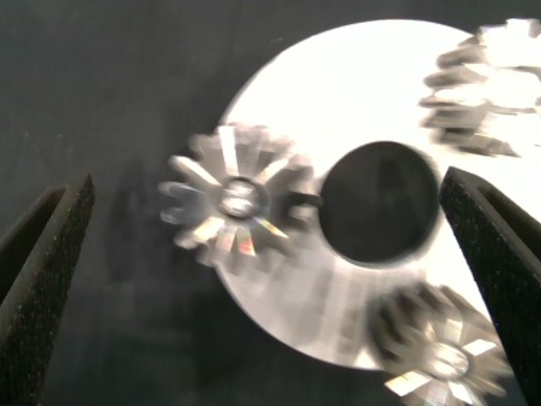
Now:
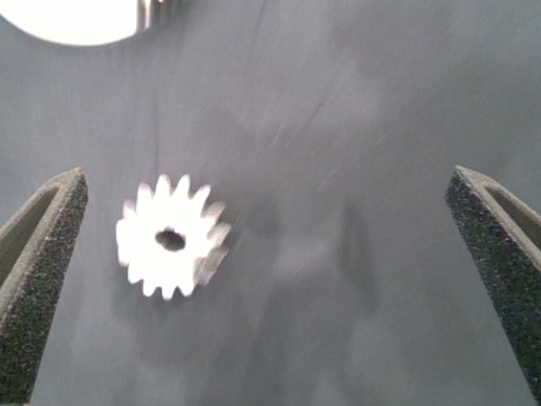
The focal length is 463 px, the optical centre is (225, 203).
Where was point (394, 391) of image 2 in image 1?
out of view
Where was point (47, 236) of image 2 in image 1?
on the gripper
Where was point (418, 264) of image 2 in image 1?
out of view
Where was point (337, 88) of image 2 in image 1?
out of view
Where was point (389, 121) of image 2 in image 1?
out of view
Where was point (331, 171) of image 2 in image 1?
out of view
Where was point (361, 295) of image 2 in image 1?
out of view
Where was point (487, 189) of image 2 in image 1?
on the gripper
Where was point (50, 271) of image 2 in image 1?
on the gripper
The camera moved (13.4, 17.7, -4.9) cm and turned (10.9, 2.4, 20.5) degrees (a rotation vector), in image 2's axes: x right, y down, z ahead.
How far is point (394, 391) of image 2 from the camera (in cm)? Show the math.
Same point in image 1: out of view, so can't triangulate
Depth ≈ 23.2 cm
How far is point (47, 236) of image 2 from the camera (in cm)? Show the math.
Same point in image 1: it moves with the camera, so can't triangulate
Depth ≈ 9.9 cm
